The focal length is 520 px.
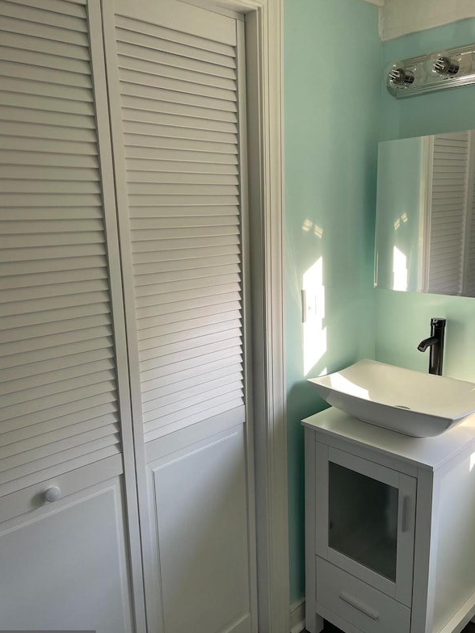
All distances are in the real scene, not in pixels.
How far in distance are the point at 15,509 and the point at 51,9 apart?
1.12 metres

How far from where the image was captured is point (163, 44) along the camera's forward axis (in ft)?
4.46

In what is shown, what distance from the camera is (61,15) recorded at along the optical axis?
1.16m

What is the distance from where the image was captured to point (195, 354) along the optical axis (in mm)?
1547

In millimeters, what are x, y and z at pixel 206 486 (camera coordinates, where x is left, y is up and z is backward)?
(99, -541, -1640)

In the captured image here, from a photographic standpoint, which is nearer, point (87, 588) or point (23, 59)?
point (23, 59)

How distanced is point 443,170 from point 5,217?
4.45 ft

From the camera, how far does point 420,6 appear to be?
1809 millimetres

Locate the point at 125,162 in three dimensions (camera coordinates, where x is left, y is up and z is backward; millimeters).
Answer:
(282, 388, -1314)

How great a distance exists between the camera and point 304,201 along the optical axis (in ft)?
5.74

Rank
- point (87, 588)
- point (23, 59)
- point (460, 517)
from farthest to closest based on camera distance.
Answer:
point (460, 517) > point (87, 588) > point (23, 59)

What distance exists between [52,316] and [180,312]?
39 centimetres

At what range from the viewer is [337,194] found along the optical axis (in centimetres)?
186

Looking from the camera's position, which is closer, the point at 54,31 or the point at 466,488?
the point at 54,31

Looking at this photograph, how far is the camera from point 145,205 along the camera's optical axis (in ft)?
4.50

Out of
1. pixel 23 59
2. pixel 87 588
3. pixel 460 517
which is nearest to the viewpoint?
pixel 23 59

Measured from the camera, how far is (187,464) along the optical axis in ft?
5.18

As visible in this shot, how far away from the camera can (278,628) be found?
1.86 m

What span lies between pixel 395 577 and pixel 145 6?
1761 millimetres

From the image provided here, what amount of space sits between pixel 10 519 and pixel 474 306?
1.59 meters

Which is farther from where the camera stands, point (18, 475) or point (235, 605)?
point (235, 605)

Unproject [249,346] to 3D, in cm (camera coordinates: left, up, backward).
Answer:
(-4, -10, -171)

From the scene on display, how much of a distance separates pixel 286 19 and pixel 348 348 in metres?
1.16
